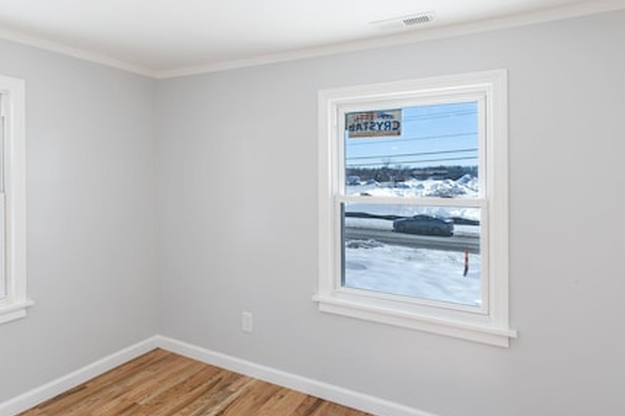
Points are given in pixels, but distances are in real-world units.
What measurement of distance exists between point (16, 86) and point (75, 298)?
4.97ft

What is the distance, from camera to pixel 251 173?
323 cm

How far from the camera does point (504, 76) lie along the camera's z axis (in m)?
2.49

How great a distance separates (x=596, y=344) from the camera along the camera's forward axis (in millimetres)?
2429

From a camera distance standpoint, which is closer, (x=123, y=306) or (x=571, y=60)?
(x=571, y=60)

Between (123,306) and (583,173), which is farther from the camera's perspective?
(123,306)

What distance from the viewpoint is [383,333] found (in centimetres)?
290

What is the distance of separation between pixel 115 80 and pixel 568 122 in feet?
9.76

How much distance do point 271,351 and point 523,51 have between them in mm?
2521

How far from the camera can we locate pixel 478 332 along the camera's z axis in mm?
2628

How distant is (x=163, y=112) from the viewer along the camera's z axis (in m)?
3.52

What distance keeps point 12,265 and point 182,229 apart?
1.30 m

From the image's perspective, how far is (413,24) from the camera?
2.51m

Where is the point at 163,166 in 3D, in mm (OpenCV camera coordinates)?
(-1290, -360, 3561)

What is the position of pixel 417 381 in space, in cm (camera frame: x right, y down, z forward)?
(62, 105, 282)

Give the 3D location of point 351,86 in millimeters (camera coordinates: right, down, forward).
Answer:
(244, -806, 2859)

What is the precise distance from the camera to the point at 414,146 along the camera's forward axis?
2860 mm

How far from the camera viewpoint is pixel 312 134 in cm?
300

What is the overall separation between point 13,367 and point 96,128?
1693 mm

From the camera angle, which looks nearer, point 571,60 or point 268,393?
point 571,60

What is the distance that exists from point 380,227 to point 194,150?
5.25 ft
